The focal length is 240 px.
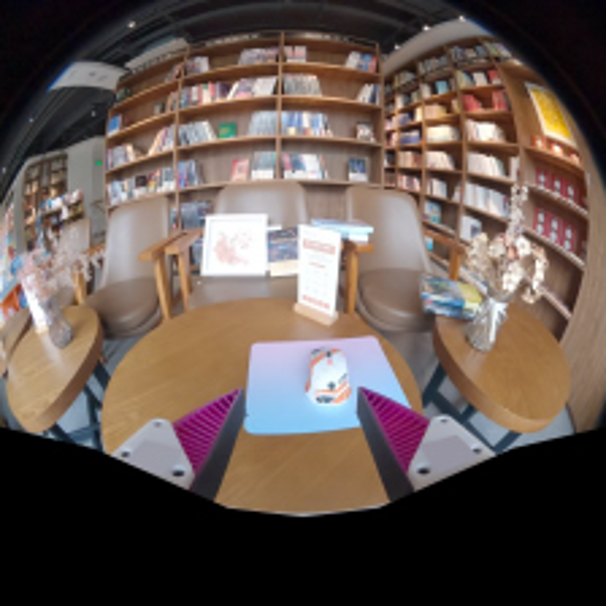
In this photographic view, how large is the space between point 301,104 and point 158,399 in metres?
2.138

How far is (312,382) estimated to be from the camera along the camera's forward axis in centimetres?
35.2

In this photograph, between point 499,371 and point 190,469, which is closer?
point 190,469

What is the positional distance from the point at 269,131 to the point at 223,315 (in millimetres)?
1620

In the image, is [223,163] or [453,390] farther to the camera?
[223,163]

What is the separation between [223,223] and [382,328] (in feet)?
2.630

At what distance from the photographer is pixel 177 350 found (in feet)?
1.437

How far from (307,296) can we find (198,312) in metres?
0.278

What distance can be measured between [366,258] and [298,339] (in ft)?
2.437

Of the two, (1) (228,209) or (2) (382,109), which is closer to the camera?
(1) (228,209)

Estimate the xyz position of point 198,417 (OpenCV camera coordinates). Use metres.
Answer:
(-0.056, 0.063, 0.108)

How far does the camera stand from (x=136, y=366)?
38.2 centimetres

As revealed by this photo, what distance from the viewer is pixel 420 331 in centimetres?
79.1

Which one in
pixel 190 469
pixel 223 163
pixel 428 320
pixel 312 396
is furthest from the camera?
pixel 223 163

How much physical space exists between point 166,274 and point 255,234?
0.424m

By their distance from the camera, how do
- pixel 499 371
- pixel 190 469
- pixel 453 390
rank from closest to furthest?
pixel 190 469, pixel 499 371, pixel 453 390

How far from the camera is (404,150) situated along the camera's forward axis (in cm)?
282.2

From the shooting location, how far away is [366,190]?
1053 mm

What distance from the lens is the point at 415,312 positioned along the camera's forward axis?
76.4cm

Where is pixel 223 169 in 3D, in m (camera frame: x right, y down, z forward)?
(-0.713, -1.184, 1.784)

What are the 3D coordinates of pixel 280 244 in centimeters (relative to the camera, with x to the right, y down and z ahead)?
(-10.0, -24.7, 100.2)

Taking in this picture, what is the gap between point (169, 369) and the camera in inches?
15.41

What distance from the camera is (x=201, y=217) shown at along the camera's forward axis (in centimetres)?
173.0
